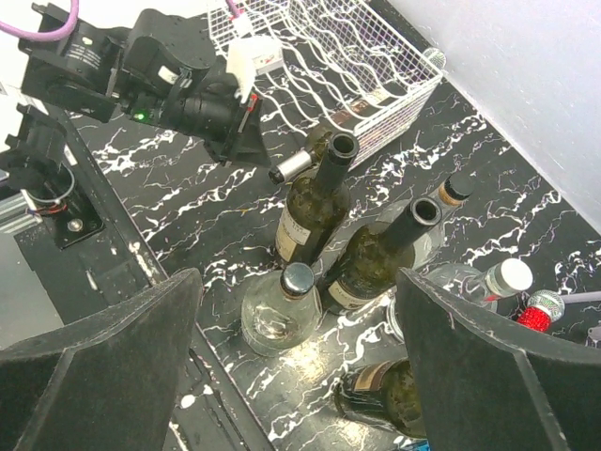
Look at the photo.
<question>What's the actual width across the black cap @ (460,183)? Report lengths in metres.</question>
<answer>0.026 m.</answer>
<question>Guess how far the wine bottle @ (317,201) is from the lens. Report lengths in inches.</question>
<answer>15.3 in.</answer>
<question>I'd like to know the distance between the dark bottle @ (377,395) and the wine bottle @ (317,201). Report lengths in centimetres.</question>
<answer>20.4 cm.</answer>
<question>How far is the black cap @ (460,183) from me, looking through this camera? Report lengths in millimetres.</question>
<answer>374 mm.</answer>
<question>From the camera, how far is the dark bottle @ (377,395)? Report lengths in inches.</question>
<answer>14.4 in.</answer>
